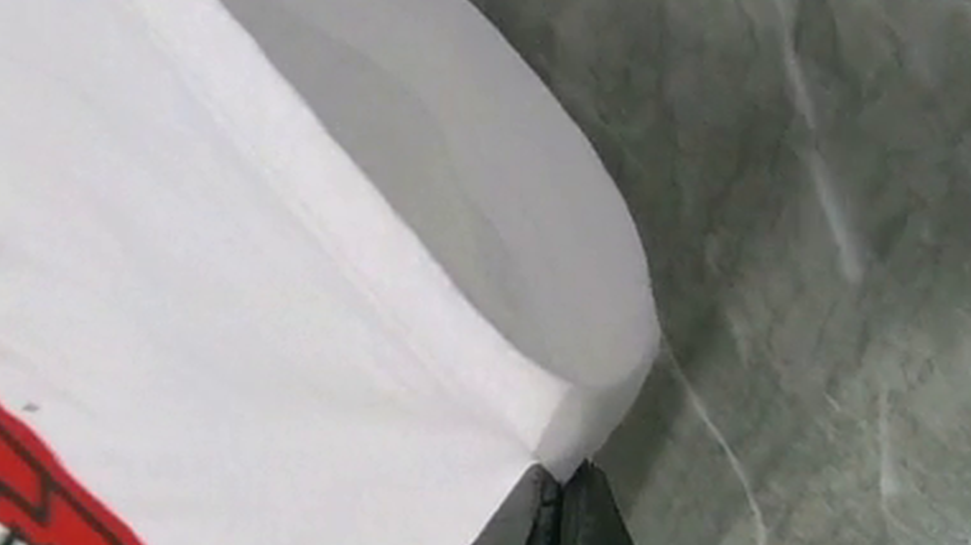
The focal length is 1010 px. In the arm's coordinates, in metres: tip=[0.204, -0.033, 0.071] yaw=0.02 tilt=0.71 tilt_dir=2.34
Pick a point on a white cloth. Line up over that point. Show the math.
White cloth: at (149, 370)
Where the gripper would land: (744, 351)
Offset right in the image ≈ -0.181 m
Offset up in the image ≈ -0.036 m
Image right, in the arm's axes = (cos(yaw), sin(yaw)) = (cos(0.02), sin(0.02)) = (1.000, 0.020)
Image up, in the arm's axes = (-sin(yaw), cos(yaw)) = (-0.020, 1.000)
Move = offset right × image right + offset up × image up = -0.181 × (1.000, 0.020) + (-0.036) × (-0.020, 1.000) = (-0.180, -0.040) m
Target = tip + move = (0.204, -0.033) + (-0.180, -0.040) = (0.024, -0.073) m
Distance to move = √((-0.180)² + (-0.040)²) = 0.184 m
Already lined up (within 0.02 m)? 0.184 ≥ 0.02, so no
